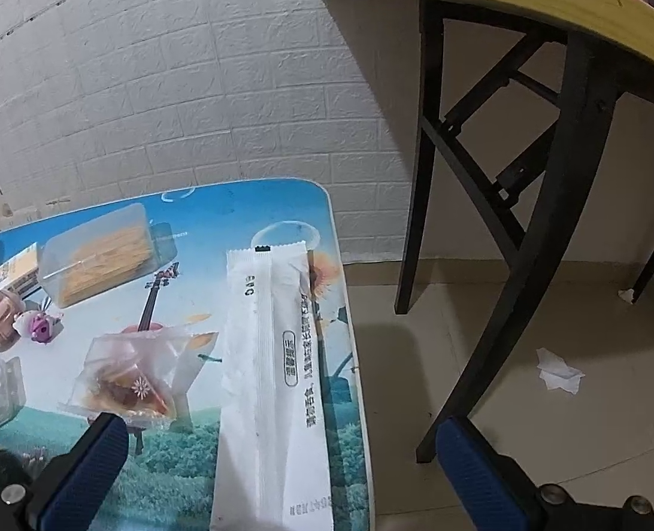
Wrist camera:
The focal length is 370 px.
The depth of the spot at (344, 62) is 594 mm.
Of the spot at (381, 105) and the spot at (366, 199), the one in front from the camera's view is the spot at (381, 105).
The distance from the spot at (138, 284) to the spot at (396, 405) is 664 mm.
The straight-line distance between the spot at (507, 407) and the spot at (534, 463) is 148 mm.
